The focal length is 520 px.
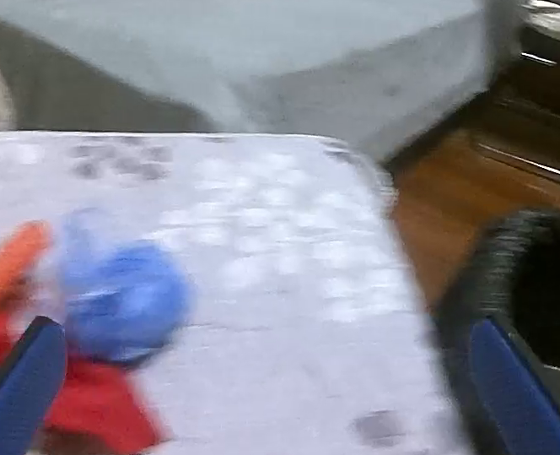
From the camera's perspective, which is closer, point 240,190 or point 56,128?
point 240,190

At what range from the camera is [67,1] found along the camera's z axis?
3.189 ft

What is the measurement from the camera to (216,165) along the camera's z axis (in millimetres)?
441

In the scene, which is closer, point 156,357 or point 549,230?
point 156,357

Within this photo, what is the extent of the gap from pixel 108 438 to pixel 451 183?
1.34 meters

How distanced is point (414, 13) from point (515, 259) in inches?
40.35

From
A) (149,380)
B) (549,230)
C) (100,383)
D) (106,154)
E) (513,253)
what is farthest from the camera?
(106,154)

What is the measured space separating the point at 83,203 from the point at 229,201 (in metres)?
0.12

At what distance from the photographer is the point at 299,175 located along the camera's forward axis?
1.431 ft

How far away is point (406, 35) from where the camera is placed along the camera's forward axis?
108.3cm

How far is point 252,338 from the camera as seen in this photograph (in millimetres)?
301

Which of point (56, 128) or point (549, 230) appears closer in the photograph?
point (549, 230)

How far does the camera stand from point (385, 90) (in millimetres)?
1078

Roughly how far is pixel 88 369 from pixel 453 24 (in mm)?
1338

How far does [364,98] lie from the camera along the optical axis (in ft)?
3.33

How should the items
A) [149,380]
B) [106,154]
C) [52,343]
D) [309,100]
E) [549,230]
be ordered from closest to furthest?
[52,343], [149,380], [549,230], [106,154], [309,100]

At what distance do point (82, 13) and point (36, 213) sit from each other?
0.70 m

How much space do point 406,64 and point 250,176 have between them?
833 mm

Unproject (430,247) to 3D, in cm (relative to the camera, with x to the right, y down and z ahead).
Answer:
(35.7, 5.2, 119.7)

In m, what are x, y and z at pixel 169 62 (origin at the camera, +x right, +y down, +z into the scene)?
(-0.166, -0.243, 0.732)

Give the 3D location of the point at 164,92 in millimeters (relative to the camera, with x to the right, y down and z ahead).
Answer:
(-164, -188, 699)

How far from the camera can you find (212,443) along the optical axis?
24.4 centimetres

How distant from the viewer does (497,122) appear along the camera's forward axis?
5.647 feet
